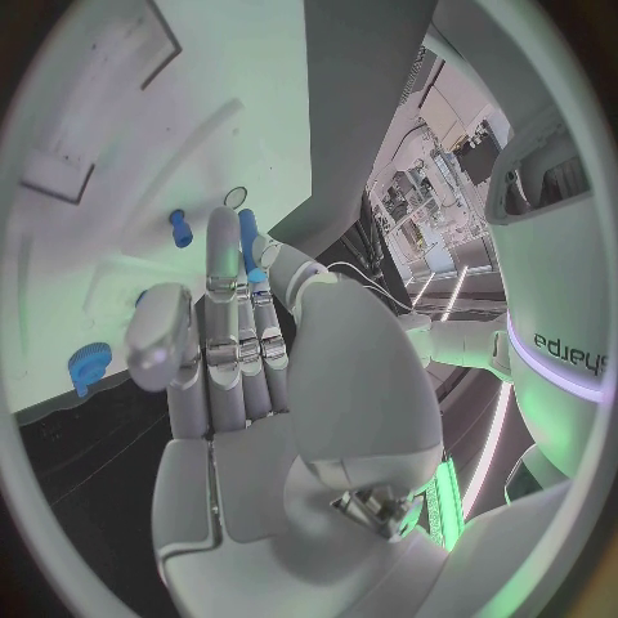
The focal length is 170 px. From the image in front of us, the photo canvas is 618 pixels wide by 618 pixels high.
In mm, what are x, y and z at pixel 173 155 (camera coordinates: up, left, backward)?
(70, 74, -67)

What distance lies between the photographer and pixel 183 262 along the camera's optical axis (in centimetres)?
14.9

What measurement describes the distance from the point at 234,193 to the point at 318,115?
0.306ft

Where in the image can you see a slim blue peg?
[247,247]

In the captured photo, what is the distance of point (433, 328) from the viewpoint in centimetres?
35.4

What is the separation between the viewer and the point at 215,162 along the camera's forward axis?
0.094m

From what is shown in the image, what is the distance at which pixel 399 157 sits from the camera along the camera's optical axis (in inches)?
74.72

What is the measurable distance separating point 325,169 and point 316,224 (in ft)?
0.515

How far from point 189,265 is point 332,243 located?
599mm

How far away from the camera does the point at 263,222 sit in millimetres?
207

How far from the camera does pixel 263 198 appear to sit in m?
0.167

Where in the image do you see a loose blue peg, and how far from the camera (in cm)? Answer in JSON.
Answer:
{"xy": [182, 228], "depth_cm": 9.8}

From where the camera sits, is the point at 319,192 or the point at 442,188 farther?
the point at 442,188

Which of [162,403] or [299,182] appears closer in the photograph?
[299,182]

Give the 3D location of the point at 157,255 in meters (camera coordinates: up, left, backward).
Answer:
(0.036, 0.124, -0.115)

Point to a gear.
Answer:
[86, 366]

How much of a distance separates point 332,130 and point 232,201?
119 mm

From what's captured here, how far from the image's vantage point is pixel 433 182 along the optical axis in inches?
80.15

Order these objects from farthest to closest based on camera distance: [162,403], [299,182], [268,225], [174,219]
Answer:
[162,403]
[268,225]
[299,182]
[174,219]

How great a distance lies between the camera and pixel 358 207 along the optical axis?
49.1 centimetres
